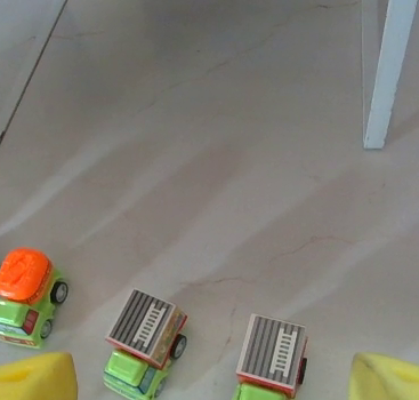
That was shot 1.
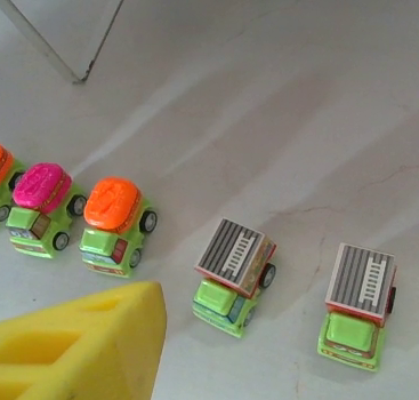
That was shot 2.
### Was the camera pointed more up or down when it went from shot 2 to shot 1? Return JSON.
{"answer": "up"}

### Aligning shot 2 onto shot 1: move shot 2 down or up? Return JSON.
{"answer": "down"}

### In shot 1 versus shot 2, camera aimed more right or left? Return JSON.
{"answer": "right"}

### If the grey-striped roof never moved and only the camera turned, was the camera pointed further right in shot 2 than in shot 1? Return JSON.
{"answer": "no"}

